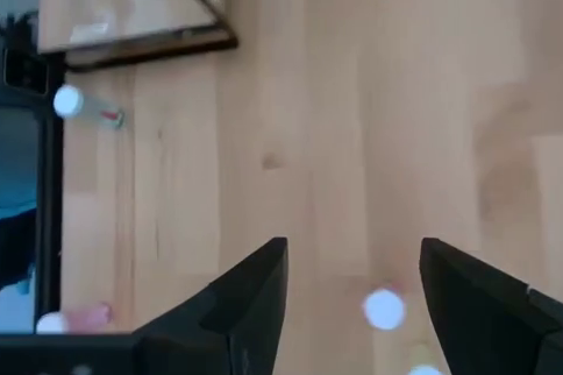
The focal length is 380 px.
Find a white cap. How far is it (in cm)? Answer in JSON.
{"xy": [68, 98], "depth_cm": 34.0}
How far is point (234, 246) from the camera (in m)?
0.36
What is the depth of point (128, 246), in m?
0.39
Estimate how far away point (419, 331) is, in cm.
31.9
